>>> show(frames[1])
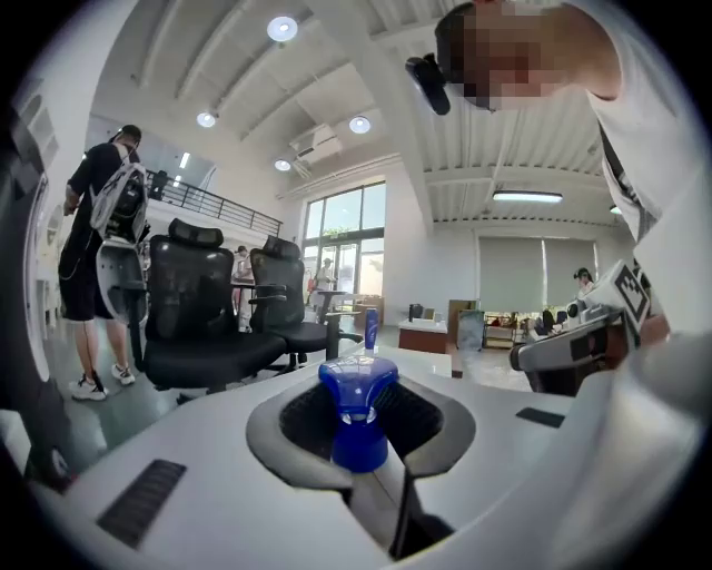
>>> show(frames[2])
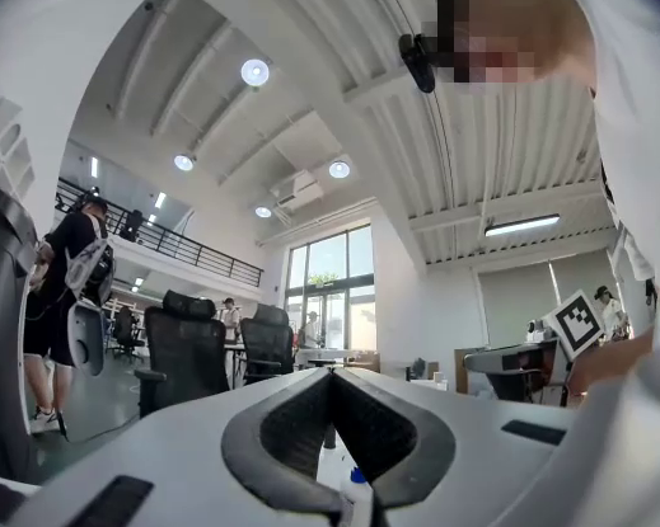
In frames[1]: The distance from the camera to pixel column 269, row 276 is 1.21 m.
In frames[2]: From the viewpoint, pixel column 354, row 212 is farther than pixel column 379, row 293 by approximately 1.13 m.
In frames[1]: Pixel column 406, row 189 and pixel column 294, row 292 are 4.48 m apart.
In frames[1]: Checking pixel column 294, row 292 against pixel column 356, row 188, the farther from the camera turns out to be pixel column 356, row 188.
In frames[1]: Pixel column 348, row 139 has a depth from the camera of 4.46 m.
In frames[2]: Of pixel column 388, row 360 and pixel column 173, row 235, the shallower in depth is pixel column 388, row 360.
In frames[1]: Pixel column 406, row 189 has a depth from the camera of 4.31 m.
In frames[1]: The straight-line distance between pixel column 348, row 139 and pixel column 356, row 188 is 1.66 m.
